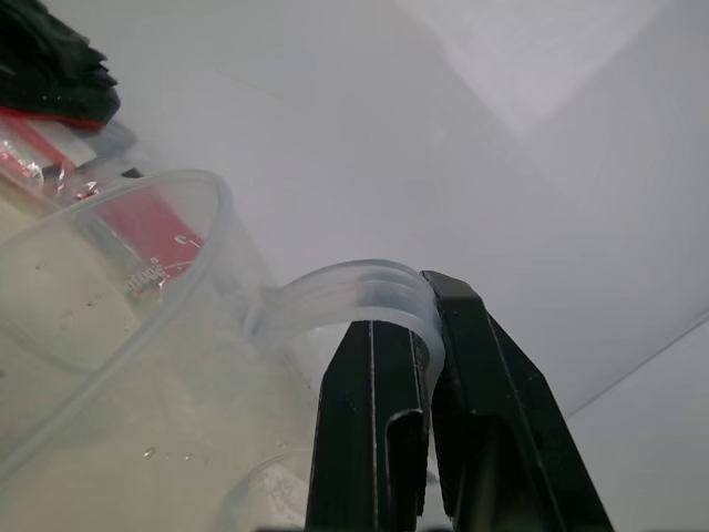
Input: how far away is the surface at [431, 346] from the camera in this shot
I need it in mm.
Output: Around 71 millimetres.
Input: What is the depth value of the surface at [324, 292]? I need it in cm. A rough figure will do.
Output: Around 8 centimetres.
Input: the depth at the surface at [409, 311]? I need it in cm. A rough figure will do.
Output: Around 7 centimetres.
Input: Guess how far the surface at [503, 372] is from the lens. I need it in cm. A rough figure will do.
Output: Around 7 centimetres.
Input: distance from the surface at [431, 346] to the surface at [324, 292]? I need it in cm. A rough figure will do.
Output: Around 2 centimetres.
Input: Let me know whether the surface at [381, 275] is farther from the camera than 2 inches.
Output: Yes.
